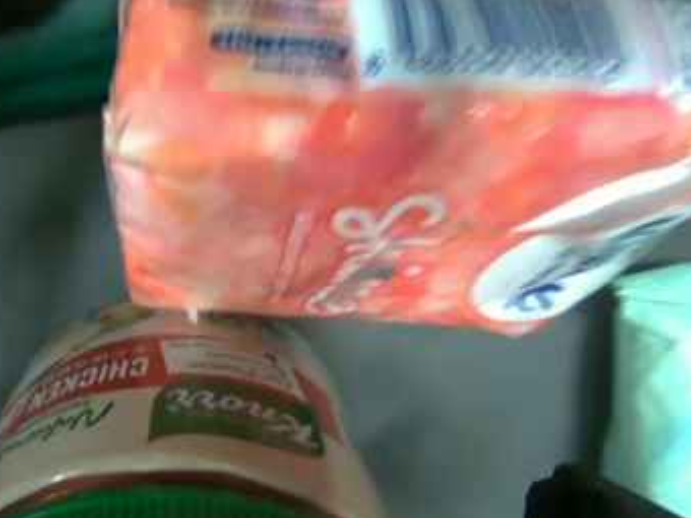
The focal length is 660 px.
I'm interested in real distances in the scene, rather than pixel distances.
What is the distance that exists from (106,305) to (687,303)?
0.340 ft

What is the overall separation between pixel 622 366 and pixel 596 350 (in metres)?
0.01

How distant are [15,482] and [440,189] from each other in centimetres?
5.8

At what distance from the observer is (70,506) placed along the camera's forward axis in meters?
0.06

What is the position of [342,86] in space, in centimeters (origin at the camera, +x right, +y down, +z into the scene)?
(-0.1, -1.8, 6.8)

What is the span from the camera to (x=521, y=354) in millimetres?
142

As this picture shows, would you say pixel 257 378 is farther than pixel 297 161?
Yes

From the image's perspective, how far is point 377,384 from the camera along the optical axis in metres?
0.14

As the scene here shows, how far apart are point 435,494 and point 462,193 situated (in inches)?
3.62

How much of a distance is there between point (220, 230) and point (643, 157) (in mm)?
47

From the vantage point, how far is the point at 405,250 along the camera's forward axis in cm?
8.7

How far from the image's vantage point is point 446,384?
14.1 centimetres

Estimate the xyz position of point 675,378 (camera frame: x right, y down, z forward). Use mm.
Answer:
(57, 21, 126)

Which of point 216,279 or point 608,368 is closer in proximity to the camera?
point 216,279

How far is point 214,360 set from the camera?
9.0cm

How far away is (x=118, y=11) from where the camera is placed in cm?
7.6

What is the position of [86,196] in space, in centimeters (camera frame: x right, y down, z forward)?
(-4.7, -1.2, 11.5)

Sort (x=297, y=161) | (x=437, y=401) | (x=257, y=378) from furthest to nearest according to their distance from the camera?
1. (x=437, y=401)
2. (x=257, y=378)
3. (x=297, y=161)

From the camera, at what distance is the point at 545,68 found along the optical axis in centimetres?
7.3

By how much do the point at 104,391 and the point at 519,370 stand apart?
0.296 feet

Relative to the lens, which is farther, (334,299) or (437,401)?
(437,401)

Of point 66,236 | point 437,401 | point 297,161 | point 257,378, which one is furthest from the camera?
point 437,401

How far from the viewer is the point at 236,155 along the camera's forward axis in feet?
0.22
